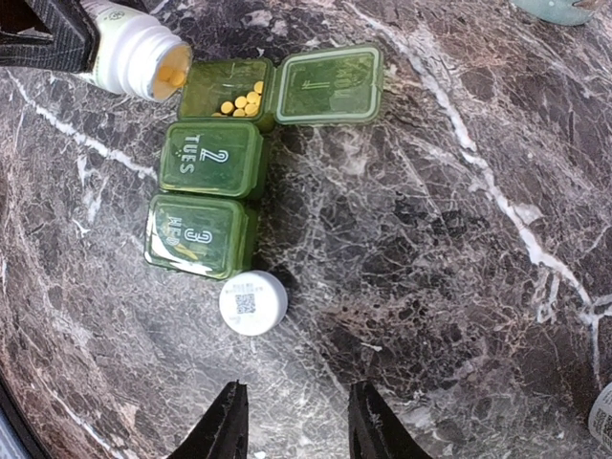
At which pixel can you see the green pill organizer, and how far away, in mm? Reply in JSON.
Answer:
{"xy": [251, 174], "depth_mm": 114}

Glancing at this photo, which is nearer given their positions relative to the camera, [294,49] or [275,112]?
[275,112]

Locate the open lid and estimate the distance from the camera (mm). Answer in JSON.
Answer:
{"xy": [330, 86], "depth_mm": 106}

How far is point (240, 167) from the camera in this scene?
11.3 cm

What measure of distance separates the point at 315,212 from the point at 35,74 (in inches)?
10.19

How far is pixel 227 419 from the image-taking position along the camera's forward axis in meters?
0.07

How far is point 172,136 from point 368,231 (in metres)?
0.09

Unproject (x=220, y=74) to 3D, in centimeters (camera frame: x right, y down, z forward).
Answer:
(-3.2, -6.5, 12.3)

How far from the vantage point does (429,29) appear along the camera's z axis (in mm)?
124

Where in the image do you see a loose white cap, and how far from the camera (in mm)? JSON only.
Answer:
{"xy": [253, 302], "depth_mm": 123}

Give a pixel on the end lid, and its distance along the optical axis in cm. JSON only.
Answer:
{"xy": [198, 234], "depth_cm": 11.3}

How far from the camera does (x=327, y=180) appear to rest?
131 millimetres

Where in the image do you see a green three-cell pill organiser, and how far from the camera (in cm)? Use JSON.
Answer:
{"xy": [206, 183], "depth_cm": 11.6}

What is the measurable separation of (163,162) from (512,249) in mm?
144

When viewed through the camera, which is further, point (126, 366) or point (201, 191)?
point (126, 366)

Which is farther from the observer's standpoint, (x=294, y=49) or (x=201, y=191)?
(x=294, y=49)

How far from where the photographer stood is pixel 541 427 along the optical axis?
0.10 metres

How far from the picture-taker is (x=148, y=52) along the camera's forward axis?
80 mm

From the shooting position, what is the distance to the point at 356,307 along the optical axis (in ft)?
0.41

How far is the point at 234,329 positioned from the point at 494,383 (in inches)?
4.39

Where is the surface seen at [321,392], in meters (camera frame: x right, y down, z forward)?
(0.010, 0.068, 0.126)

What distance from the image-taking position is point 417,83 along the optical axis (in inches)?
4.89
